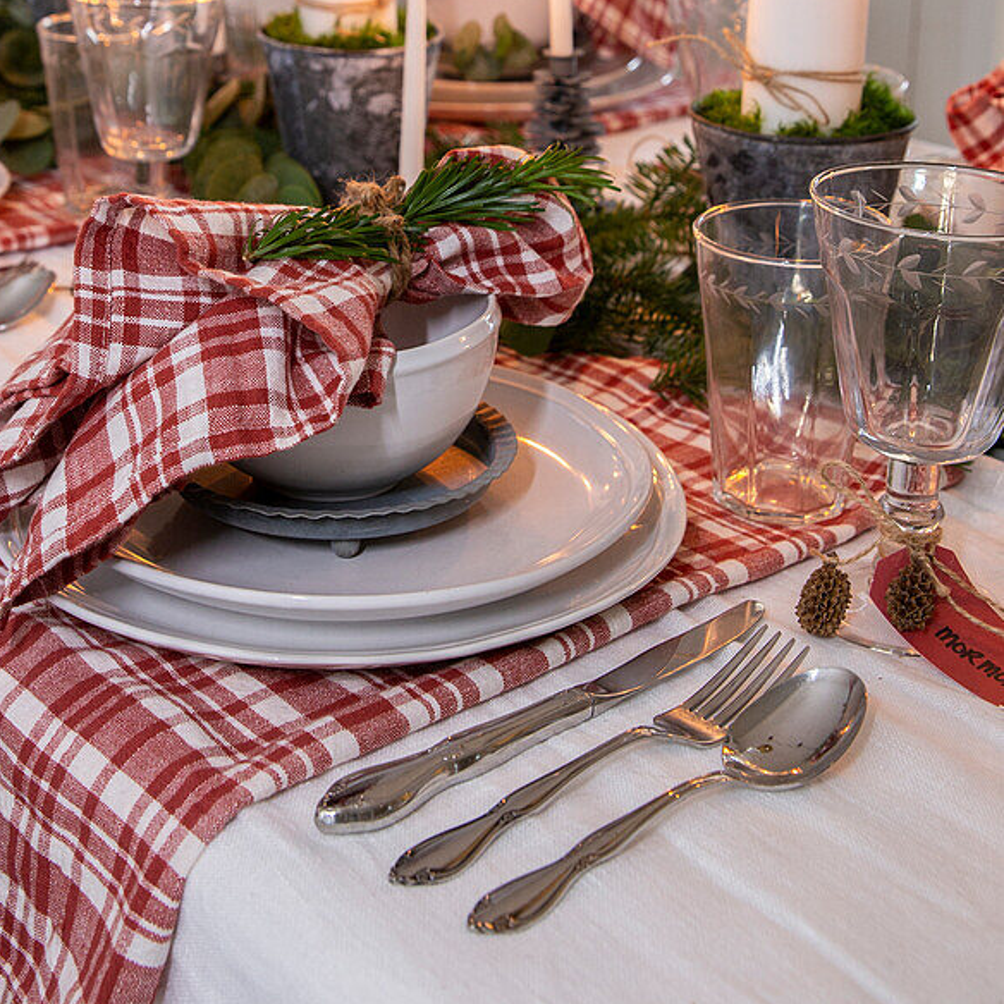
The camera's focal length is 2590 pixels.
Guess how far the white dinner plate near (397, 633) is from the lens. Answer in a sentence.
In camera coordinates, the white dinner plate near (397, 633) has a depth of 1066 mm.
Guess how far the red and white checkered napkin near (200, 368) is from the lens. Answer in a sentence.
In camera coordinates, the red and white checkered napkin near (200, 368) has a depth of 1068 mm.
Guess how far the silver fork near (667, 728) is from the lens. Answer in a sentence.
In camera coordinates, the silver fork near (667, 728) has a depth of 1027 mm.
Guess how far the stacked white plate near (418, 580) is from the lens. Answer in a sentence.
In camera coordinates, the stacked white plate near (418, 580) has a depth of 1084 mm.
